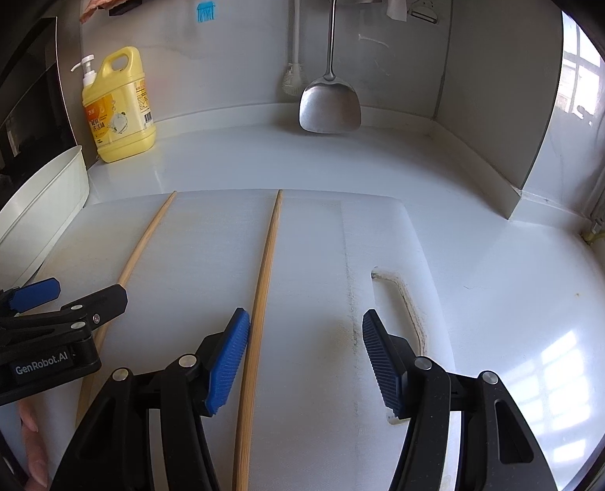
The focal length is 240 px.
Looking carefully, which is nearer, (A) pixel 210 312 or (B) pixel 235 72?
(A) pixel 210 312

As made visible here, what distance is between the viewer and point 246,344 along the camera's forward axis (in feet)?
0.37

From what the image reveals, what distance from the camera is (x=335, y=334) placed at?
0.12 m

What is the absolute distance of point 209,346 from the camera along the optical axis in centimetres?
8.5

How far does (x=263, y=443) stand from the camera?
0.08 m

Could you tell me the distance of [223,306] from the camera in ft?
0.43

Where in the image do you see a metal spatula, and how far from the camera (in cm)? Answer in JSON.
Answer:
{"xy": [330, 107], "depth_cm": 31.9}

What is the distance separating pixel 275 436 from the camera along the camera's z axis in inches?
3.30

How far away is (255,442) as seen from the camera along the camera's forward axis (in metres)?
0.08

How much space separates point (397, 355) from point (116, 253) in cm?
21.6

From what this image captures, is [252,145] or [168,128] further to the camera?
[168,128]

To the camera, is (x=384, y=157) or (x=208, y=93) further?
(x=208, y=93)

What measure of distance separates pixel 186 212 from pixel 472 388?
0.750 ft

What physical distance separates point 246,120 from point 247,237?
1.065 ft

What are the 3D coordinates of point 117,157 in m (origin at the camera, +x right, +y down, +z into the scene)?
(-0.358, -0.178, 0.341)

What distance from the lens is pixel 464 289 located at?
153 mm

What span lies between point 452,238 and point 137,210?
30.9cm

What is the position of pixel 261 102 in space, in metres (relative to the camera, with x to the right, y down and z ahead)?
(-0.076, -0.267, 0.385)
